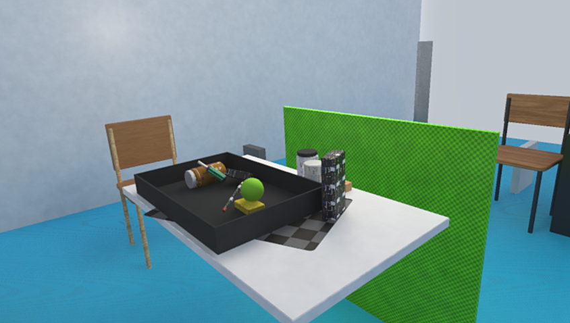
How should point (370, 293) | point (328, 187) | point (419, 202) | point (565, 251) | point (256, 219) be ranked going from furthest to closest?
point (565, 251) → point (370, 293) → point (419, 202) → point (328, 187) → point (256, 219)

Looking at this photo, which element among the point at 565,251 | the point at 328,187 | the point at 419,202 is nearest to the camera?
the point at 328,187

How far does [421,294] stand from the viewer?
4.862 ft

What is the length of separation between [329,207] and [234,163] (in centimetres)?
60.2

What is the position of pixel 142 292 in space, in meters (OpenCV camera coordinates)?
(-0.783, 0.724, 1.984)

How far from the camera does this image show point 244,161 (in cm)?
146.3

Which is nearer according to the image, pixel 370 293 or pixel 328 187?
pixel 328 187

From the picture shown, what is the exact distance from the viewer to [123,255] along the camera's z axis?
237.9 centimetres

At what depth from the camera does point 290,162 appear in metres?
1.947

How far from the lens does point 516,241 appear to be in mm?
2295

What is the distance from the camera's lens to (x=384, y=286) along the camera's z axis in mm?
1628

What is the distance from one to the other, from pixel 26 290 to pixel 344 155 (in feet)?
6.807

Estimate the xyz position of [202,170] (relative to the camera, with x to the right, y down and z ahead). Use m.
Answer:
(-0.308, 0.034, 1.342)

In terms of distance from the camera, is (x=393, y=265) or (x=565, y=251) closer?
(x=393, y=265)

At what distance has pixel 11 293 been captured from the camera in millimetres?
2038

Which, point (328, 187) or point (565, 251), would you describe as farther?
point (565, 251)

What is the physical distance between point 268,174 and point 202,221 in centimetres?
45.9

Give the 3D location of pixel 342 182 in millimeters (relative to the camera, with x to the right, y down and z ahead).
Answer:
(170, 62, 1074)

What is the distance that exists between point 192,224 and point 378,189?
849mm

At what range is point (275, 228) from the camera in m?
1.011

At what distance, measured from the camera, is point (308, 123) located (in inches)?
69.62

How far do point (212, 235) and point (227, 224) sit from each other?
0.157 ft

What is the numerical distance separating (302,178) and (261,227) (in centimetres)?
28.3
